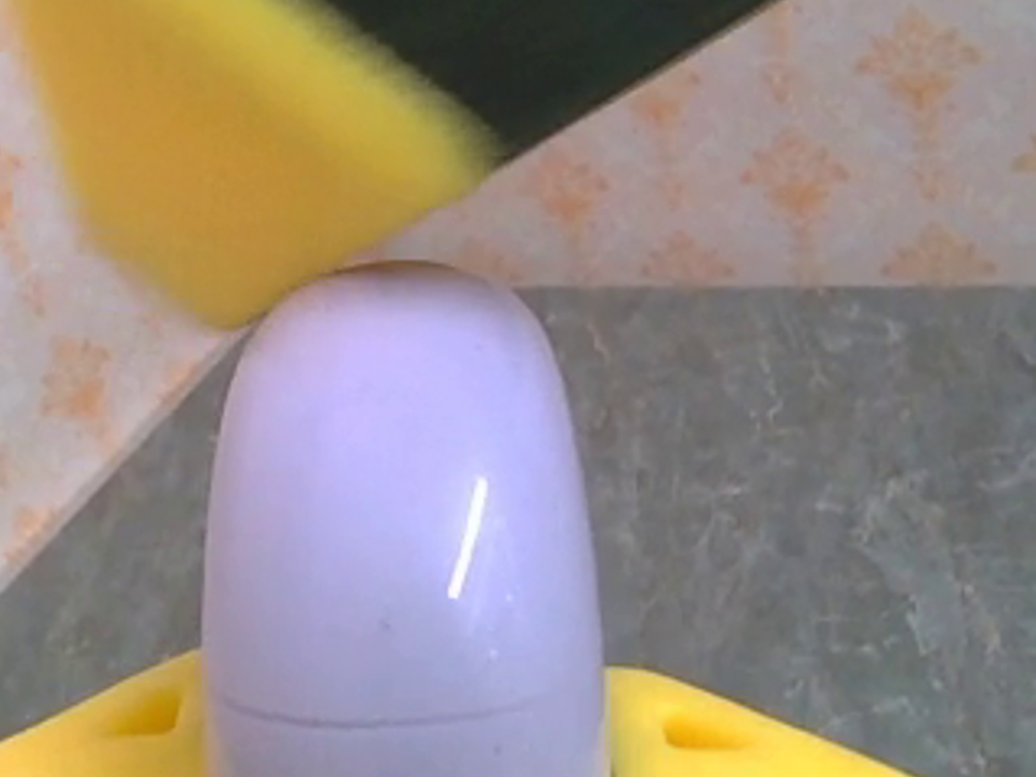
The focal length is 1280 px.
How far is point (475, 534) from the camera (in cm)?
6.1
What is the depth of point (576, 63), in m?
0.06
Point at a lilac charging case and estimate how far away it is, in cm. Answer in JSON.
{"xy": [404, 684], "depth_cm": 5.8}
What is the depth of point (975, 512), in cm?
49.6
